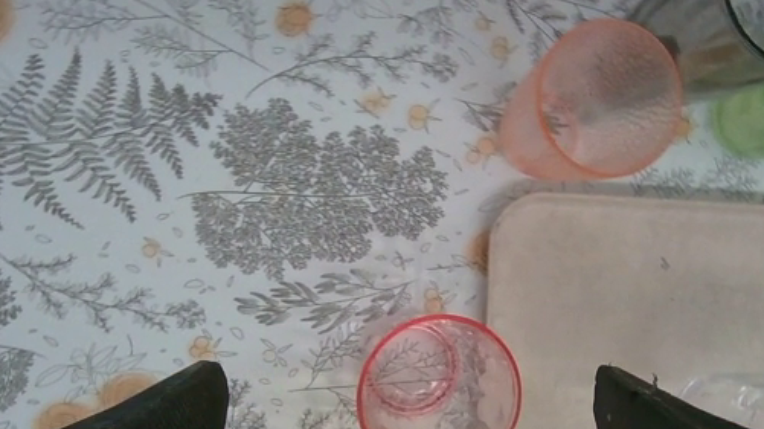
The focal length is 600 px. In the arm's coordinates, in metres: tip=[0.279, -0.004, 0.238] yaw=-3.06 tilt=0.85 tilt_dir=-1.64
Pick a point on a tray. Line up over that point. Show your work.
Tray: at (683, 299)
Where the gripper would land: (348, 319)
Error right in the picture ≈ 0.231 m
Error up in the picture ≈ 0.011 m
Picture right, in the arm's axes = (cos(yaw), sin(yaw)) = (cos(-3.06), sin(-3.06)) = (-0.997, -0.082)
Picture up, in the arm's axes = (-sin(yaw), cos(yaw)) = (0.082, -0.997)
Move = error right × picture right + error up × picture up = 0.231 × (-0.997, -0.082) + 0.011 × (0.082, -0.997) = (-0.229, -0.030) m
Goal = tip + move = (0.279, -0.004) + (-0.229, -0.030) = (0.050, -0.034) m
Distance to move = √((-0.229)² + (-0.030)²) = 0.231 m
Already lined up (within 0.02 m)? 0.231 ≥ 0.02, so no
